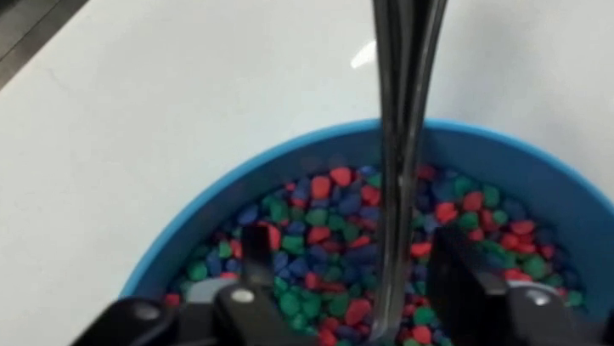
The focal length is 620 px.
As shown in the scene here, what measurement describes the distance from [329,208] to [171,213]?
0.06m

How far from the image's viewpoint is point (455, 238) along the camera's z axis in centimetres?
16.2

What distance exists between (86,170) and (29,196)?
2.2 cm

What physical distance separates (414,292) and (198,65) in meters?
0.11

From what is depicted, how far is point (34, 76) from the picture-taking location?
214 millimetres

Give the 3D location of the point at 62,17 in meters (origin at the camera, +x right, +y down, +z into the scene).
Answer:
(-0.408, -0.259, 1.016)

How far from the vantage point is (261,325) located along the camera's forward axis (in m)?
0.11

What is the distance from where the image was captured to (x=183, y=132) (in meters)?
0.23

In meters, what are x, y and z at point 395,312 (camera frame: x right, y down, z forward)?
(0.026, 0.042, 0.189)

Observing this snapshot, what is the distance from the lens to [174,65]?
0.22m

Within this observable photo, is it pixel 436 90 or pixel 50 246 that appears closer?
pixel 50 246

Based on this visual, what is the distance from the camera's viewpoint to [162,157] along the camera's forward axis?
22.4cm

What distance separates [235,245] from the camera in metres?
0.19

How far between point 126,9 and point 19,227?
8.7cm

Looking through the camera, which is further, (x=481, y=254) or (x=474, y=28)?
(x=474, y=28)

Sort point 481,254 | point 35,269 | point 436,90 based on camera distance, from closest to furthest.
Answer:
1. point 481,254
2. point 35,269
3. point 436,90

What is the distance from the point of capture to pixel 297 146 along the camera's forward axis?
0.555 feet

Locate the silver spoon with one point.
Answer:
(402,116)
